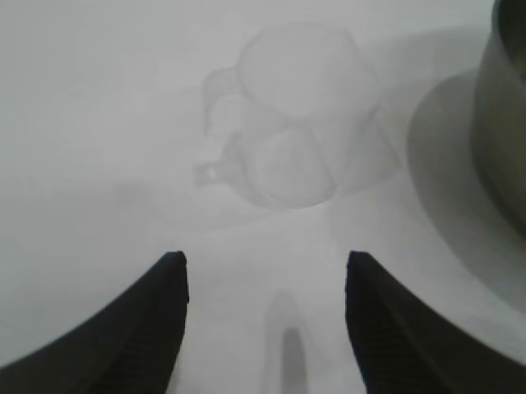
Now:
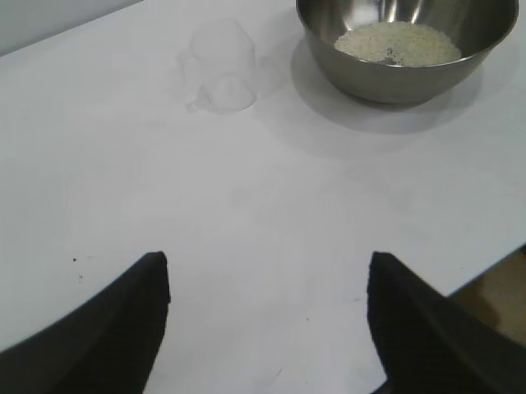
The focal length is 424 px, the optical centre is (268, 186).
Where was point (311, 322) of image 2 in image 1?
out of view
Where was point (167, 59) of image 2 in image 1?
[186, 73]
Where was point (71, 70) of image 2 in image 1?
[18, 49]
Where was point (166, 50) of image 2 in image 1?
[189, 57]
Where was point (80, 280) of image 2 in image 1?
out of view
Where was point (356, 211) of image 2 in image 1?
out of view
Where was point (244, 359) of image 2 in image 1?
out of view
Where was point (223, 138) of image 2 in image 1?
[253, 268]
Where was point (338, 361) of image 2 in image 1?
out of view
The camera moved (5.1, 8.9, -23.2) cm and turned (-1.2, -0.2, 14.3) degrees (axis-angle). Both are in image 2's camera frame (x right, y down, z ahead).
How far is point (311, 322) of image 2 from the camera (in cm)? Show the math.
In image 1: out of view, so can't triangulate
Depth ≈ 33.3 cm
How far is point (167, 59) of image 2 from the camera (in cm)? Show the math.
In image 1: (186, 73)
Lens distortion: small
Corrected for the turn = (186, 73) rotated by (1.2, 0.2, -14.3) degrees = (161, 87)
Parallax in y = 87 - 59 = 28 px
Pixels from centre = 87 - 186 = -99 px
Depth = (focal length × move down - pixels from centre × move ahead) / parallax = (424 × 8.9 - (-99) × (-23.2)) / 28 = (3773.6 - 2296.8) / 28 = 1476.8 / 28 = 52.7 cm
